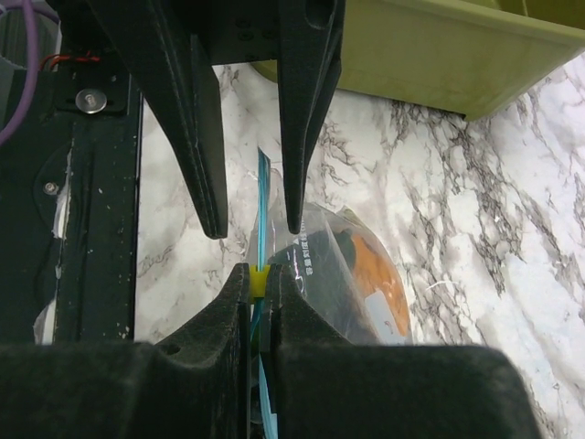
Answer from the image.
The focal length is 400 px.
[request] Measure the straight-line distance from pixel 480,196 to pixel 64,225. In centimeters, please. Leave out the unit.
[reply] 44.9
[request] Measure the straight-line distance from pixel 153,293 to pixel 68,297. In centimeters, please. Leave out the unit.
[reply] 7.1
[request] Measure the straight-line distance from pixel 526,274 to pixel 378,143. In centimeters, please. Leave out the unit.
[reply] 22.4
[request] what depth is pixel 526,274 at
In centimeters, please. Leave out the unit.
[reply] 45.0
[request] the depth at pixel 480,196? In centimeters, please. Leave out the unit.
[reply] 47.3
